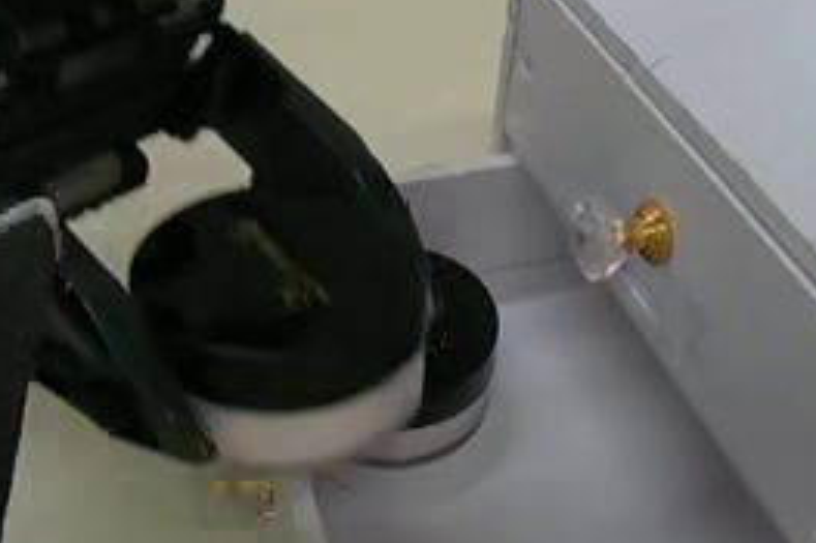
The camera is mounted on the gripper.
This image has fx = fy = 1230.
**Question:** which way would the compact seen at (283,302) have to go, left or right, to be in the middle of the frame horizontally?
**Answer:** right

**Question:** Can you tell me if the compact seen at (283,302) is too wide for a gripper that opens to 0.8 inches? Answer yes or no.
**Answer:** Yes

